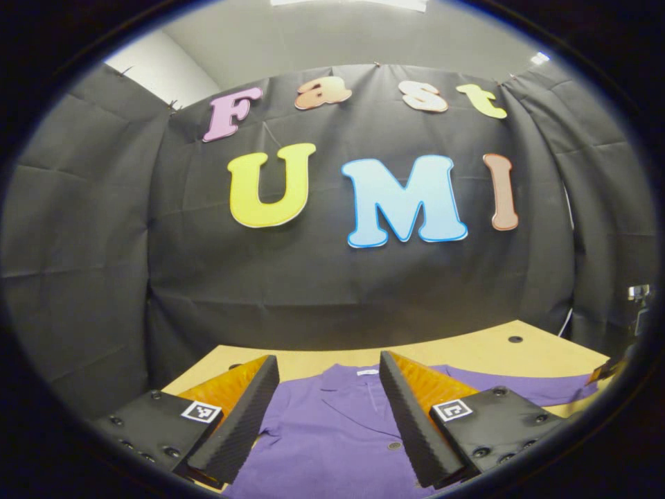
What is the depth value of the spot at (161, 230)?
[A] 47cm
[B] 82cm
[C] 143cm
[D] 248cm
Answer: B
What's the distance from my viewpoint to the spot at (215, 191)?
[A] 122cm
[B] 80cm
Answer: B
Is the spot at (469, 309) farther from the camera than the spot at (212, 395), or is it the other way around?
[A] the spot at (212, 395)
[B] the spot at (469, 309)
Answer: B
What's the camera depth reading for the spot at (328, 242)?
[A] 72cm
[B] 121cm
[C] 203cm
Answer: A
